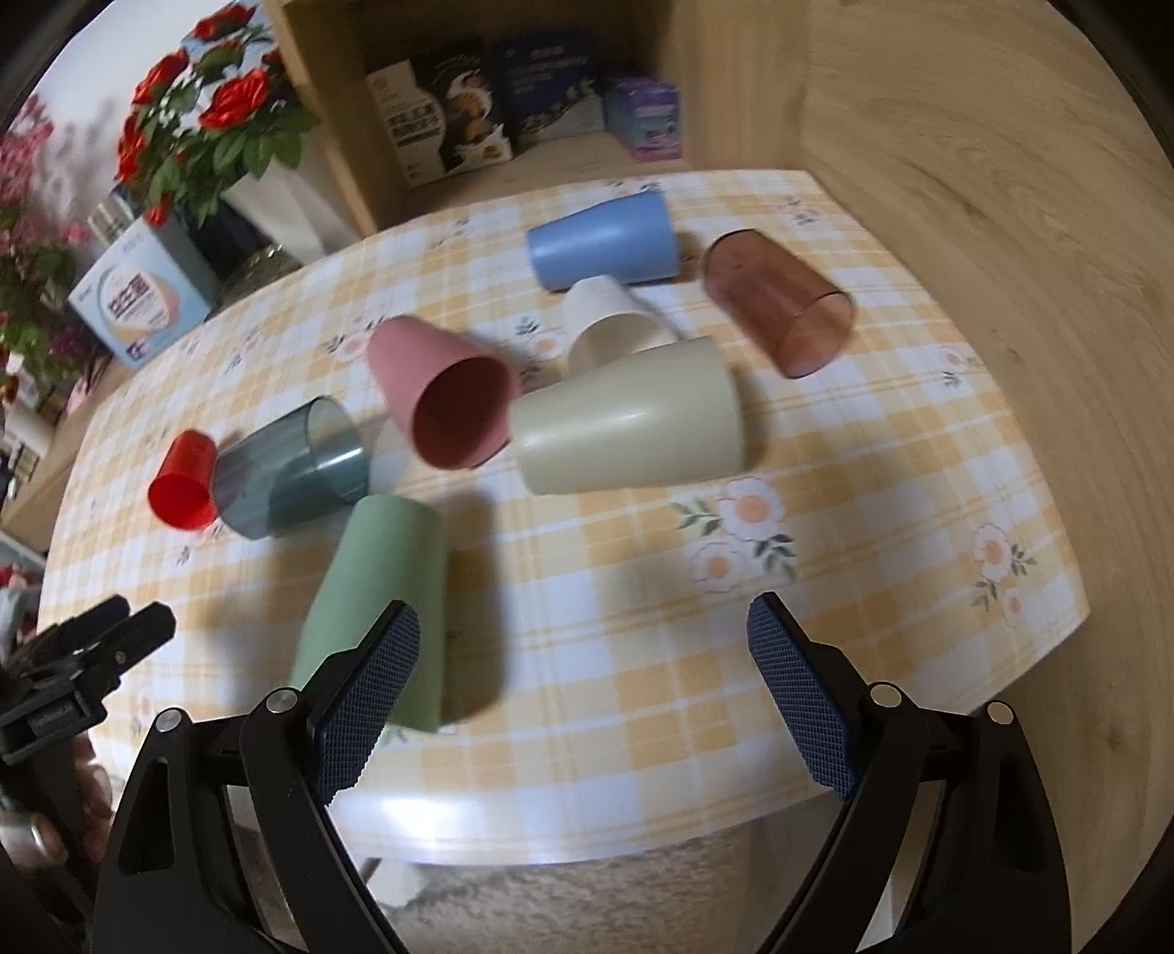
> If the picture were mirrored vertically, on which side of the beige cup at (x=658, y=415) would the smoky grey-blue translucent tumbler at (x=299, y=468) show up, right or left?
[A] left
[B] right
[A] left
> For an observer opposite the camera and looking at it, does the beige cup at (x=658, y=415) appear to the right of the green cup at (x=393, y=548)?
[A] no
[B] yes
[A] no
